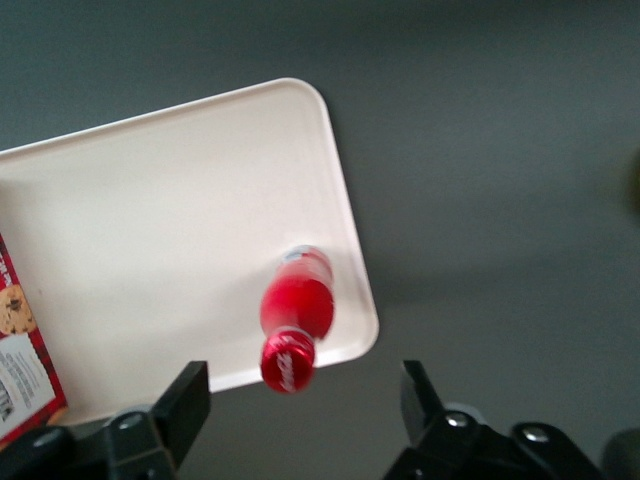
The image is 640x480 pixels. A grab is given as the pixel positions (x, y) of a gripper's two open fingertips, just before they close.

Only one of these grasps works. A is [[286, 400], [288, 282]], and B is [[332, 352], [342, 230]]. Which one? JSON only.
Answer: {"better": "A", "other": "slips"}

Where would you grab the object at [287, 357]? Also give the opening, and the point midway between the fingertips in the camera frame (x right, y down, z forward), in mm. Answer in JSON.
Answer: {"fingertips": [[247, 337], [333, 347]], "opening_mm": 50, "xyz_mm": [-19, 59, 222]}

